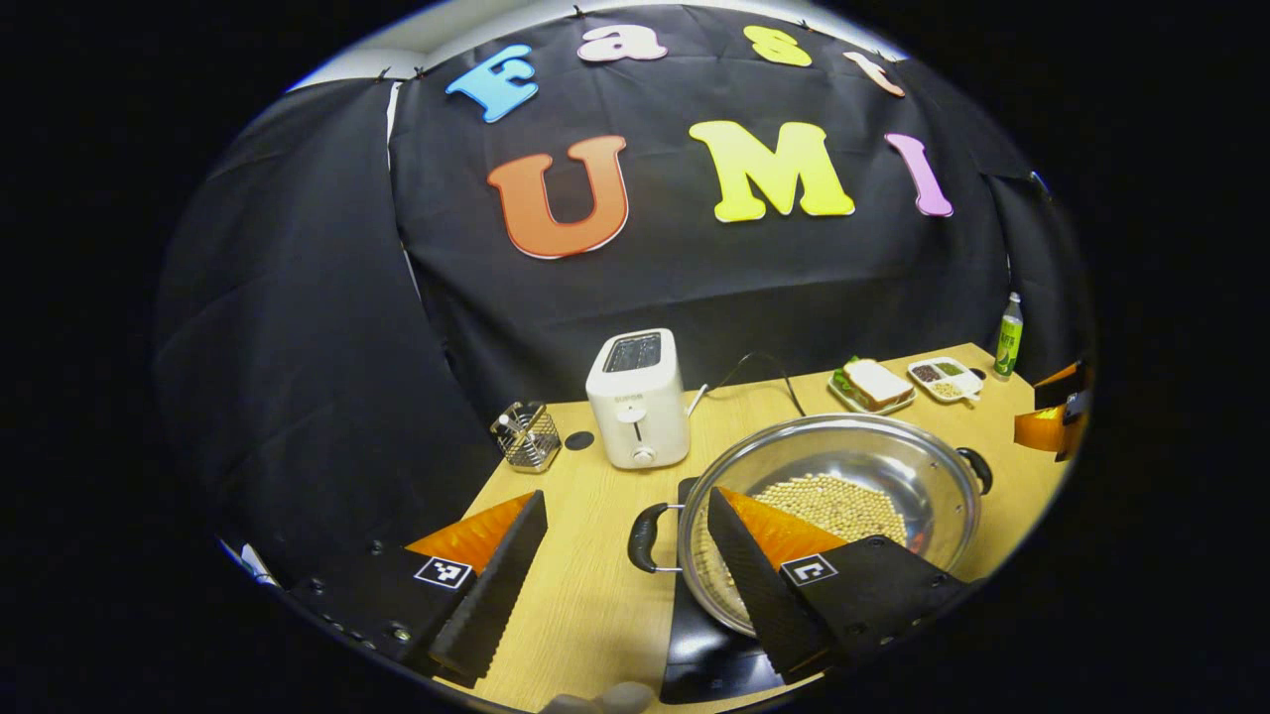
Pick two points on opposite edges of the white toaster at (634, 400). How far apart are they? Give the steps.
Physical size ≈ 12.0 cm
Edge pixels: (593, 409), (681, 392)
Size in the image = sqrt((681 - 593)^2 + (409 - 392)^2) = 90 px
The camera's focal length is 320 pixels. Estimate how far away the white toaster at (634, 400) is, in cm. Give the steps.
Depth = focal length * physical size / size in the image = 320 * 12.0 / 90 = 42.7 cm
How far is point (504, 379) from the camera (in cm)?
75.2
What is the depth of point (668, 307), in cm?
65.8
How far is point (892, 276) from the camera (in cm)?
56.9
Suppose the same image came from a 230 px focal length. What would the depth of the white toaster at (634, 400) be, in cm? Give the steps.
Depth = focal length * physical size / size in the image = 230 * 12.0 / 90 = 30.7 cm
